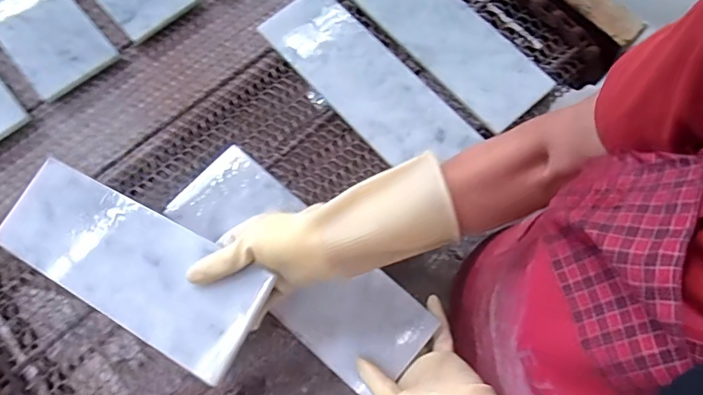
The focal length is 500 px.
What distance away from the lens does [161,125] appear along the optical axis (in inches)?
24.63

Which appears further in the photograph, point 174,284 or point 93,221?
point 93,221

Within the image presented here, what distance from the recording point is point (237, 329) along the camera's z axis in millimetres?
434

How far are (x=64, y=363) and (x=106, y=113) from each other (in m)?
0.296

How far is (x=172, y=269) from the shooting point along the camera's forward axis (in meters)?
0.469

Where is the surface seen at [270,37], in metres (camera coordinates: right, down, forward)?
(-0.107, -0.212, 0.658)

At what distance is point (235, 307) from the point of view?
0.439 metres

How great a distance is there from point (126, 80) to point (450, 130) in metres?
0.422

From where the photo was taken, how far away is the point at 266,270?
44.4cm

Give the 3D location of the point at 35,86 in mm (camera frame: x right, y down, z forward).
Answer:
(-398, -140, 637)

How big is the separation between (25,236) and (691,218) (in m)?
0.584

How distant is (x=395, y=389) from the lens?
0.454m

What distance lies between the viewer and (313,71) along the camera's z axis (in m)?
0.633

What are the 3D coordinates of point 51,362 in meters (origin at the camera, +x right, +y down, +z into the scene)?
(-0.318, 0.176, 0.541)

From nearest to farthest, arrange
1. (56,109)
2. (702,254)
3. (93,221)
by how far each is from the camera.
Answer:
(702,254) < (93,221) < (56,109)

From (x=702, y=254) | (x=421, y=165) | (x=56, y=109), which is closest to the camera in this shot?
(x=702, y=254)

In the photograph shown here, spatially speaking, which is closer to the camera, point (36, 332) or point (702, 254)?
point (702, 254)

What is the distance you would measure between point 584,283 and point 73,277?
0.461m

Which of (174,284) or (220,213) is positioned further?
(220,213)

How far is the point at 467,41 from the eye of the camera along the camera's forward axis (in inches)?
25.08

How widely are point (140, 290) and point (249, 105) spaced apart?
274 mm

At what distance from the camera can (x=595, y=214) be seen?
260 millimetres

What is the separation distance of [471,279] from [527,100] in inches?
9.40
